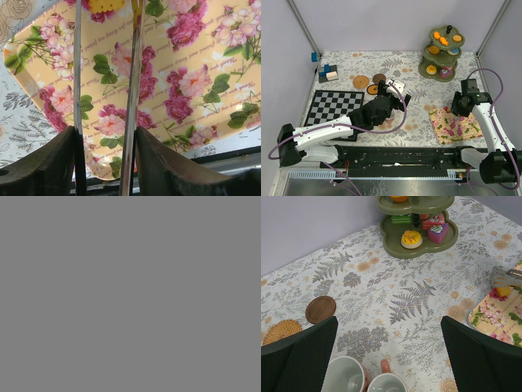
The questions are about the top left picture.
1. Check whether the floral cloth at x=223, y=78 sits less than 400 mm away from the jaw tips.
yep
